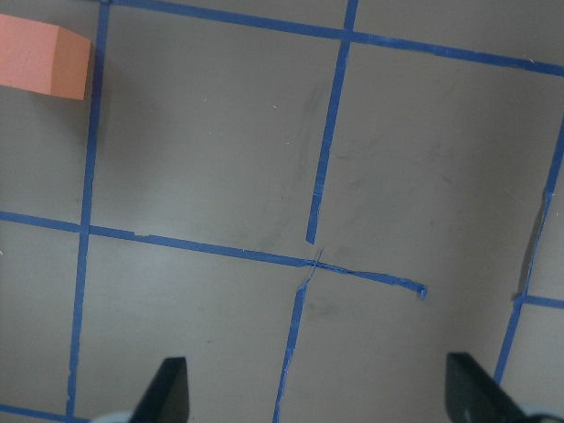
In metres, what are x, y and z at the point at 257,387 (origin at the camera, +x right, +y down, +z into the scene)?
(-0.029, 0.205, 0.493)

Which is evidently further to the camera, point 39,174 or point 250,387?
point 250,387

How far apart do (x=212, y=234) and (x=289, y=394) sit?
208mm

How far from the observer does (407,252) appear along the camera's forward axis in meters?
0.459

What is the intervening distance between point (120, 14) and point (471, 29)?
0.348 m

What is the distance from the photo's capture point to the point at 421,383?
0.487 m

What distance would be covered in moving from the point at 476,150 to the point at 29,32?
1.435 ft

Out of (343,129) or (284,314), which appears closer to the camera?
(343,129)

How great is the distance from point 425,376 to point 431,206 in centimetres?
19.8

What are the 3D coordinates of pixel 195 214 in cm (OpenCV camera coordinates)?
(-9.4, 0.3, 45.8)

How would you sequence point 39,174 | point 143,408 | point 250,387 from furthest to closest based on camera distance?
point 250,387
point 39,174
point 143,408

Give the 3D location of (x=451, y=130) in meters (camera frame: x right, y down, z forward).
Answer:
(0.173, -0.083, 0.435)

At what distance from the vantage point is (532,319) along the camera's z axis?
469 mm

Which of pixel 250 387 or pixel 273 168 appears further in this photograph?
pixel 250 387

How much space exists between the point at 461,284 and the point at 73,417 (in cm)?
47.8

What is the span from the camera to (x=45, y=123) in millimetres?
444

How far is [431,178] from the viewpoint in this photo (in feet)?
1.458

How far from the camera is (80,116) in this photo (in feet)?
1.451

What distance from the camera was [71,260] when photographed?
471 millimetres

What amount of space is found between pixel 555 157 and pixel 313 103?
256 millimetres

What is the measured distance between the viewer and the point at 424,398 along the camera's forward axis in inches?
19.30

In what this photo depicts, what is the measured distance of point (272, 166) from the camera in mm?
447

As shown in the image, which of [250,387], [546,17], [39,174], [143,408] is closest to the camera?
[143,408]
